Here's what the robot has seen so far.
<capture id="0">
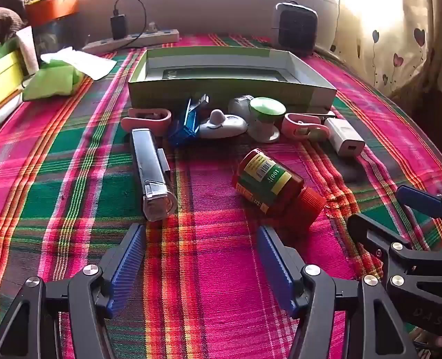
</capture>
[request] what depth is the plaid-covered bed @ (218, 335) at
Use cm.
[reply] 8.7 centimetres.
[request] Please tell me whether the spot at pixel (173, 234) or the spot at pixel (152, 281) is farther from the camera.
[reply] The spot at pixel (173, 234).
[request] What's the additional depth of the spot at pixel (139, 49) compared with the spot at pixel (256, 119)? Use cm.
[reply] 22.1 centimetres.
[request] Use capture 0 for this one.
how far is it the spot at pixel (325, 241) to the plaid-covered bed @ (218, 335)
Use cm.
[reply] 8.9 centimetres.
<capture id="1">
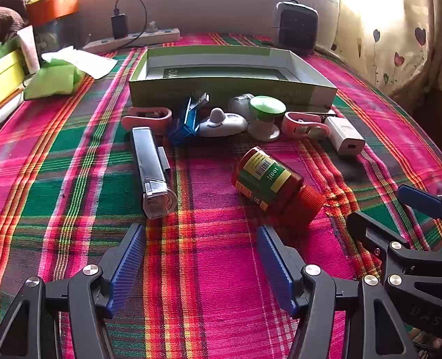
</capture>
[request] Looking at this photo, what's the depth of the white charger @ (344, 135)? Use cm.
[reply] 17.8 centimetres.
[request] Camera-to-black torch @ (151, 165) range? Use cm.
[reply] 12.6 centimetres.
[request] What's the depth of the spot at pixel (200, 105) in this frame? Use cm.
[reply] 18.3 centimetres.
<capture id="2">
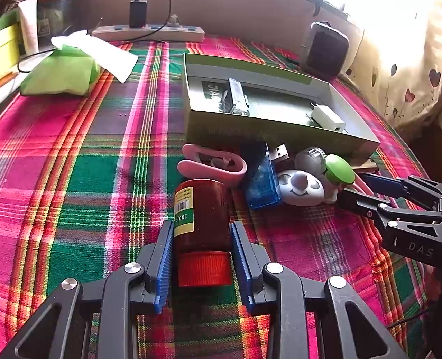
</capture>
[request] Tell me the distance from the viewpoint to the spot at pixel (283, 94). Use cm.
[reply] 29.2 centimetres.
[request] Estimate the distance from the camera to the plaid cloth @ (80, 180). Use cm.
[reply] 13.4 centimetres.
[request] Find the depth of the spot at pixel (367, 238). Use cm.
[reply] 16.1 centimetres.
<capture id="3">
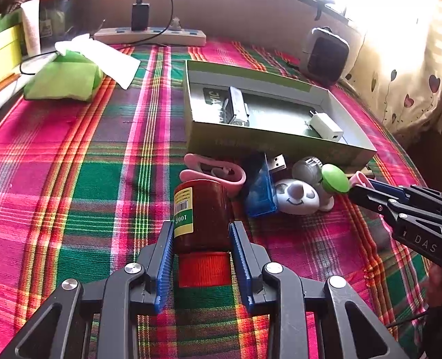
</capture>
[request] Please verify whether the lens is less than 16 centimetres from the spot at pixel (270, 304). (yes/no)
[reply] Yes.
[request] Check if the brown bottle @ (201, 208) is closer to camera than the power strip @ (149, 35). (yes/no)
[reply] Yes.
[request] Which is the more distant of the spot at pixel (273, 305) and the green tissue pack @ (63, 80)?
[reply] The green tissue pack @ (63, 80).
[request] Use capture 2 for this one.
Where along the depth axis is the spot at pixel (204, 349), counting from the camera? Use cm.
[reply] 8.8 centimetres.
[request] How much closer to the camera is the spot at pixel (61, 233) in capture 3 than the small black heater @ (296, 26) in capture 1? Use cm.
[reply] 28.6 centimetres.
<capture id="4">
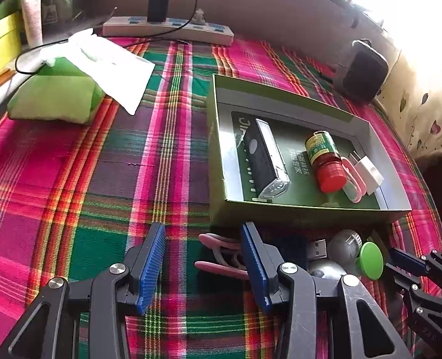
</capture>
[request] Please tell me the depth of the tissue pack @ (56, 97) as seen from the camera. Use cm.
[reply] 13.2 centimetres.
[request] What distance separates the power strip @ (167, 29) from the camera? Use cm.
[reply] 31.4 centimetres.
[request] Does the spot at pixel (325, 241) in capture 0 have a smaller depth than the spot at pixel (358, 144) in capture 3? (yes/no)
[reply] Yes.
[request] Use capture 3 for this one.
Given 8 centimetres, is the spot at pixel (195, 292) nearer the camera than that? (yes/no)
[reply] No.
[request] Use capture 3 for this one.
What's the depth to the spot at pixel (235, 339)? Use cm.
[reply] 10.2 centimetres.
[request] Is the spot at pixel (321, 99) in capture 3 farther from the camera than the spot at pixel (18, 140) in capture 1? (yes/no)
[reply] Yes.
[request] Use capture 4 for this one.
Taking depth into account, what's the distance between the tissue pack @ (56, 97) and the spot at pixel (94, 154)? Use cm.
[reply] 6.4 centimetres.
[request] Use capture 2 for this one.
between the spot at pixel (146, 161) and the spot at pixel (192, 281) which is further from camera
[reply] The spot at pixel (146, 161).
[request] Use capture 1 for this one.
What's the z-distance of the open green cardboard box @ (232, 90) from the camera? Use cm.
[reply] 20.7 centimetres.
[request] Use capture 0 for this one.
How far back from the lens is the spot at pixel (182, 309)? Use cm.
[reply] 9.5 centimetres.
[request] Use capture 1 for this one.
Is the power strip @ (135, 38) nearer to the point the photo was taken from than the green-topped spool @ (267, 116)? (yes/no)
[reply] No.
